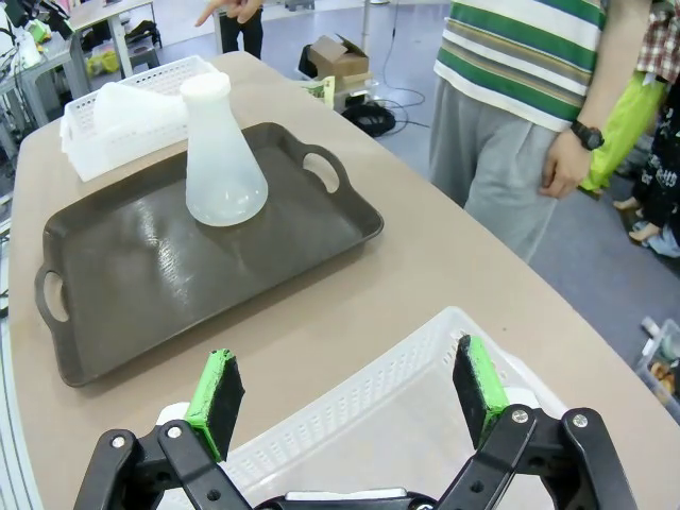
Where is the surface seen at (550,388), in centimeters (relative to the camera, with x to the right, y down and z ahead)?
(21.0, 12.3, 33.2)

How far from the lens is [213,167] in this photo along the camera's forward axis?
39.8cm

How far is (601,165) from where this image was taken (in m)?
1.724

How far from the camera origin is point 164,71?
0.636 meters

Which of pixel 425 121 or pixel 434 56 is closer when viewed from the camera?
pixel 425 121

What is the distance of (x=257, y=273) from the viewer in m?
0.410

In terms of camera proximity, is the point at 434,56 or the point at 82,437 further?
the point at 434,56

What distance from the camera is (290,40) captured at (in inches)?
129.75

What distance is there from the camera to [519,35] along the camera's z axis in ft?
1.593

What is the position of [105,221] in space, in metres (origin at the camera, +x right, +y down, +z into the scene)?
(-0.324, -0.060, 0.460)

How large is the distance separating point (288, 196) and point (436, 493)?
38.2cm

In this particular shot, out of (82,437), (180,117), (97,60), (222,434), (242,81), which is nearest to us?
(222,434)

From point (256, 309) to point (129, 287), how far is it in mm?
156

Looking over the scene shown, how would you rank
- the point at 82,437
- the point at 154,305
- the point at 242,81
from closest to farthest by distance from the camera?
the point at 82,437
the point at 154,305
the point at 242,81

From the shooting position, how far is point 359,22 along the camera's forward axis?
372.2 centimetres

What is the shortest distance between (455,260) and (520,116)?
0.323 m

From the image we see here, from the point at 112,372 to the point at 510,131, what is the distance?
679 millimetres

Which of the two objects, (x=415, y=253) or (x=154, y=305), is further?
(x=415, y=253)

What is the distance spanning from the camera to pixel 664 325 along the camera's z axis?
1.223 metres

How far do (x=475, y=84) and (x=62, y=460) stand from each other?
783 mm

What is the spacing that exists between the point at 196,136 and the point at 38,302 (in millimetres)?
260

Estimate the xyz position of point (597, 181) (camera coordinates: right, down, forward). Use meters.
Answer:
(1.468, -0.479, 1.828)

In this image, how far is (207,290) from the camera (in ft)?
1.294
